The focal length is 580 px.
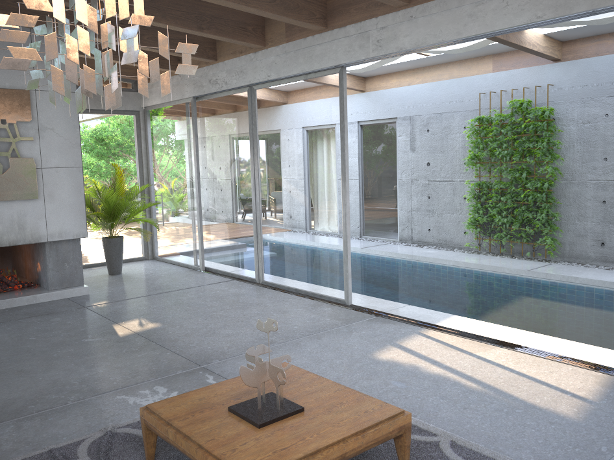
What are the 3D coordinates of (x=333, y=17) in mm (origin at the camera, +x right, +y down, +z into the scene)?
(285, -2311, 6219)

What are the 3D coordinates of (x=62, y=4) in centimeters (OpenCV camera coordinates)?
(-92, -85, 217)

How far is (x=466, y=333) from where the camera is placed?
5503mm

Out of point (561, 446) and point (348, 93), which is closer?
point (561, 446)

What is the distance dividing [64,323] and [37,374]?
1.62 metres

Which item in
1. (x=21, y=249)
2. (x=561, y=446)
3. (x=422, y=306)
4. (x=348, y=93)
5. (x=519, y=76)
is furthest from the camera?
(x=348, y=93)

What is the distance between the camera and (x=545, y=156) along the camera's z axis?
8.99 metres

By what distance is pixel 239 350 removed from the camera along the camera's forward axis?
17.3 feet

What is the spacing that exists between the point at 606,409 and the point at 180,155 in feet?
24.0

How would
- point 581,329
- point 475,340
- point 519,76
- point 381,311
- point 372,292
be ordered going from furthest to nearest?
point 519,76 → point 372,292 → point 381,311 → point 581,329 → point 475,340

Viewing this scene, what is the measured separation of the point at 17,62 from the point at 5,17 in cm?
16

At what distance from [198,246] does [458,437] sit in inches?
253

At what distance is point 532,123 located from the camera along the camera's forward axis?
29.2 feet

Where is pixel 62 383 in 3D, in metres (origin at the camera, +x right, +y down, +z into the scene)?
(-1.94, 1.22, 4.62)

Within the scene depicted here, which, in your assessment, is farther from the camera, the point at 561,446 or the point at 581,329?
the point at 581,329

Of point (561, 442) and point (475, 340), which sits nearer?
point (561, 442)

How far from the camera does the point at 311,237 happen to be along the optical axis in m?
7.15

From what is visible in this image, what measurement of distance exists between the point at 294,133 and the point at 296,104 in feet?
1.21

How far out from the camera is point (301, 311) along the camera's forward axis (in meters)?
6.54

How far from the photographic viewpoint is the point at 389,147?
1157 centimetres

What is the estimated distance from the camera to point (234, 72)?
7.85 m

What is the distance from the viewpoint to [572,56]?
8.60 metres

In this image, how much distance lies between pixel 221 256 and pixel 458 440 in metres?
5.95
